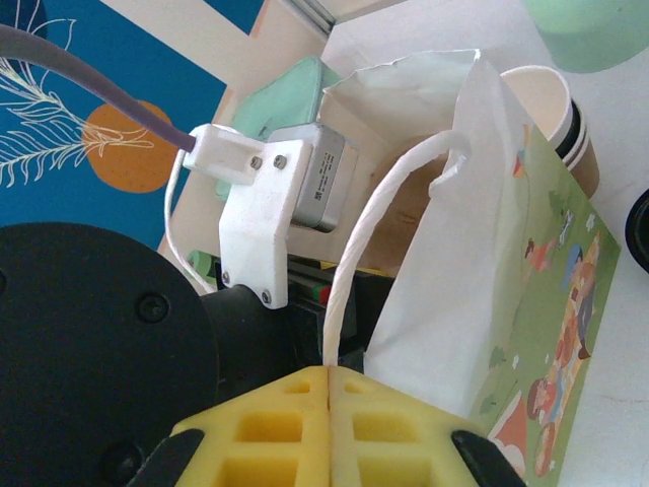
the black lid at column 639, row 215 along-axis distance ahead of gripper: 21 cm
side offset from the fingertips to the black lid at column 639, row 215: right 23 cm
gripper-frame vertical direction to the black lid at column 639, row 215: down
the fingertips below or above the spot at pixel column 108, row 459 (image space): above
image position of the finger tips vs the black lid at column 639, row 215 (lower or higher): lower
